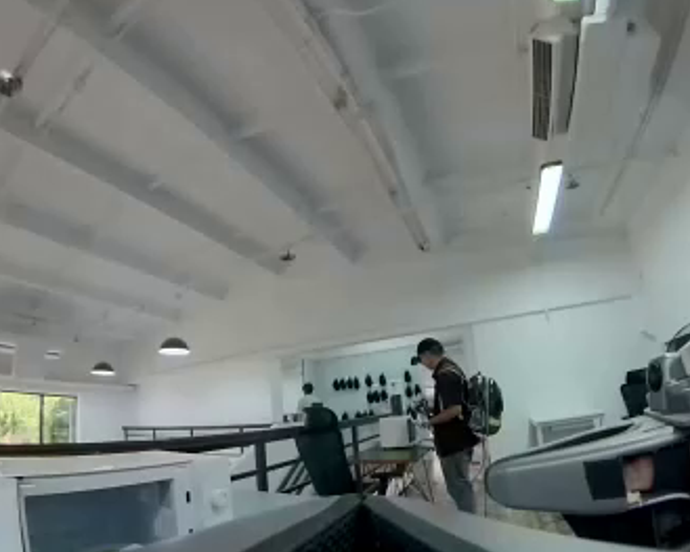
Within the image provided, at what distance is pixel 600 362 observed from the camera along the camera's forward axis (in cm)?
336.7

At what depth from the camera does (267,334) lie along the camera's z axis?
17.939 ft

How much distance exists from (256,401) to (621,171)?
616.4 centimetres

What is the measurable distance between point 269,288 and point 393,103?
398.6cm

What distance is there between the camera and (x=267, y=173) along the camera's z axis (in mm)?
3431

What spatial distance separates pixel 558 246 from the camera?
415.1 centimetres

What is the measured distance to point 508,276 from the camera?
4.33m

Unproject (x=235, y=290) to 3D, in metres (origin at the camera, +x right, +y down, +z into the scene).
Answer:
(-2.110, 0.245, 6.035)

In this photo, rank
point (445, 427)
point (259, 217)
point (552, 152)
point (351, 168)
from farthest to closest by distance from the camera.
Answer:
point (259, 217) > point (351, 168) > point (552, 152) > point (445, 427)

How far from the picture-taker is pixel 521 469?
119 mm

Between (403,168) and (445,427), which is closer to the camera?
(445,427)

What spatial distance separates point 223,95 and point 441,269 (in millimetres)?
3652

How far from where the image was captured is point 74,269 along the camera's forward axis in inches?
164.21

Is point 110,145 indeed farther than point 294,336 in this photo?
No

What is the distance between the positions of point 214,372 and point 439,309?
414.5cm

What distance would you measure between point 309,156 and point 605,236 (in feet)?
13.78

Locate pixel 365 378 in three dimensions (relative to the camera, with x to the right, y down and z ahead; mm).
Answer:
(385, 1898, 5641)

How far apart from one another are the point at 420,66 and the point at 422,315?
329.7 cm

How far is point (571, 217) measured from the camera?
3.83 metres

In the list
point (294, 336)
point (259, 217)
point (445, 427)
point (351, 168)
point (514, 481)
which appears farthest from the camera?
point (294, 336)

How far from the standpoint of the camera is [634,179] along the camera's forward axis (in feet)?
9.71

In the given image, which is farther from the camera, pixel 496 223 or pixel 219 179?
pixel 496 223

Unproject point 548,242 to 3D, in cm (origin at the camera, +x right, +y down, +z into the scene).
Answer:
(296.9, -59.4, 424.0)
